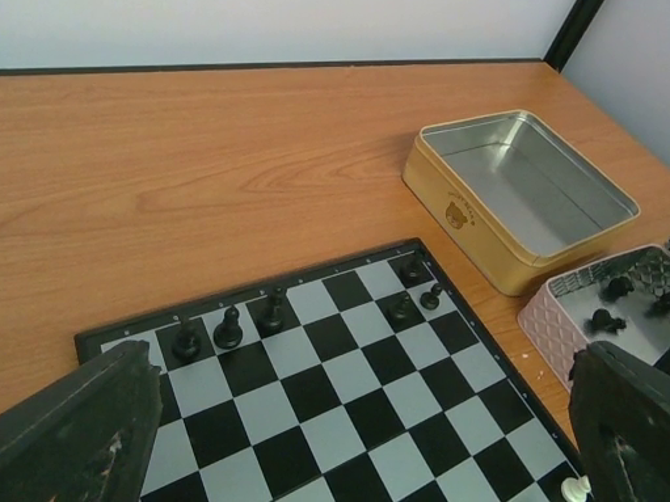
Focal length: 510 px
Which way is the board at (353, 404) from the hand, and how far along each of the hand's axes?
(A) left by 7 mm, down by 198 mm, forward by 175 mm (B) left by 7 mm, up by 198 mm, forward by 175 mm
(A) left by 7 mm, down by 198 mm, forward by 175 mm
